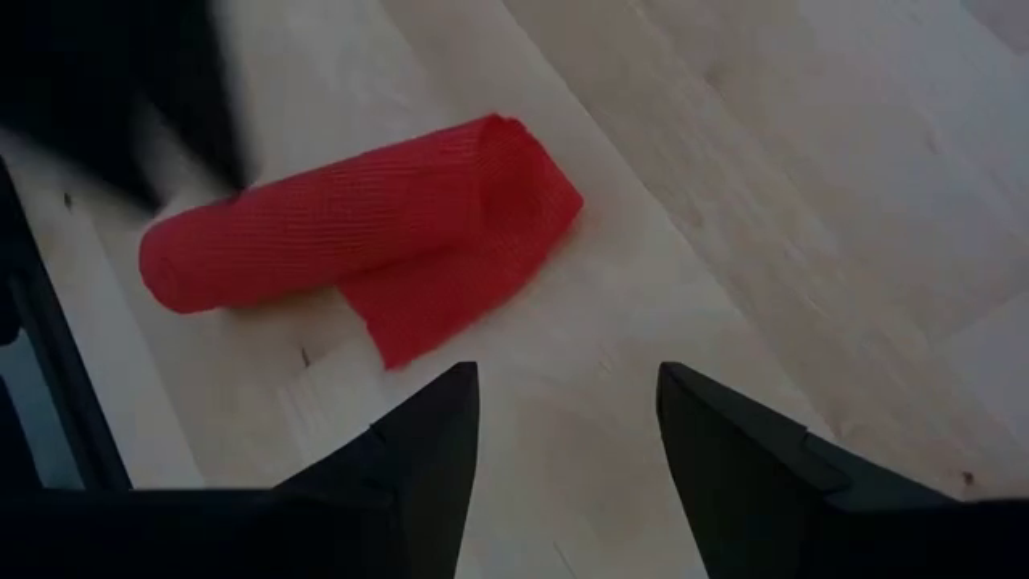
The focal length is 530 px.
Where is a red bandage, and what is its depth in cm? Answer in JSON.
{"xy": [356, 225], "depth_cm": 18.2}
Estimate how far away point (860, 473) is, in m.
0.061
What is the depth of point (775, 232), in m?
0.188
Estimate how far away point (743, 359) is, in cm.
18.3
